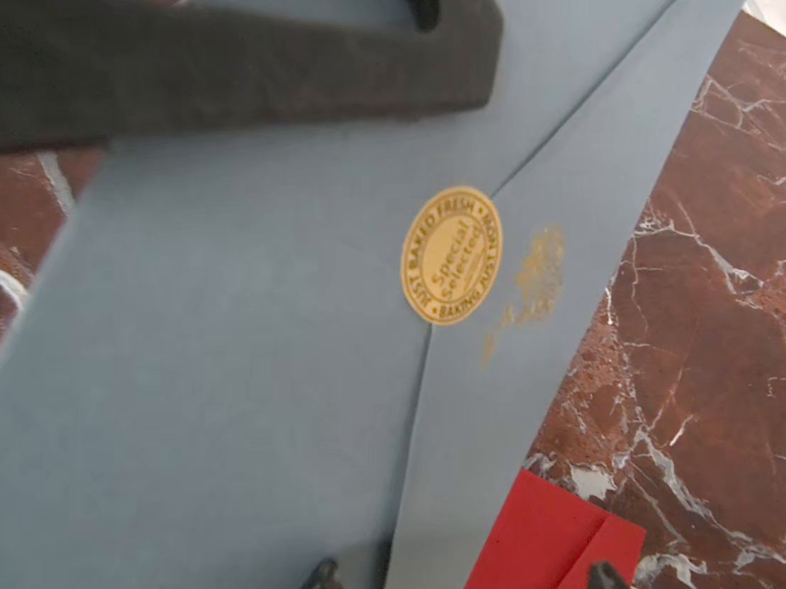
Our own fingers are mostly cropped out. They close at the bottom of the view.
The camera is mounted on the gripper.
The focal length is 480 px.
How far is the red envelope located at [532, 581] beyond where the jaws currently end, along the gripper axis?
A: 0.036 m
B: 0.070 m
B
How far do I shift left or right to line up with the red envelope located at [532, 581]?
A: 0.029 m to the left
B: 0.029 m to the right
B
Along the tool's pointing axis, how far past the tip is the round gold seal located at [452, 258]?
A: 0.108 m
B: 0.024 m
C: 0.050 m
B
Does the direction the gripper faces take it within 0.04 m of the round gold seal located at [452, 258]?
A: No
B: Yes
A
up or down, gripper frame, gripper line to the red envelope located at [532, 581], how far
A: 0.098 m up
B: 0.098 m down
B
